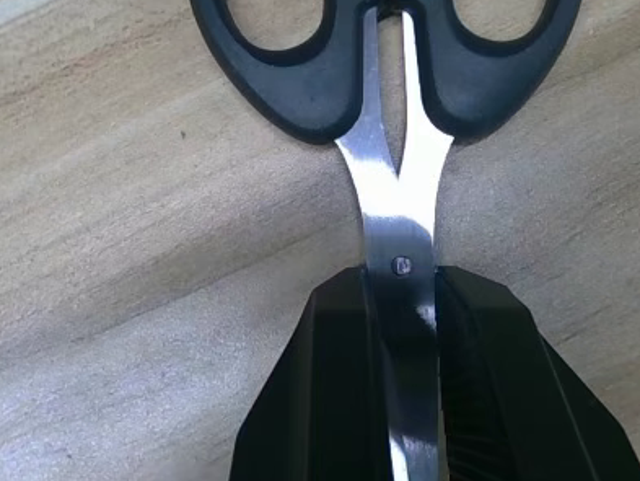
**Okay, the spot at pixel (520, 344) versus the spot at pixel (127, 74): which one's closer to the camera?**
the spot at pixel (520, 344)

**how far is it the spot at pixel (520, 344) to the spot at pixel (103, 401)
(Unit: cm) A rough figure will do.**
8 cm

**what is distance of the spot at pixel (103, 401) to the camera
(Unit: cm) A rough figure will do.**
12 cm

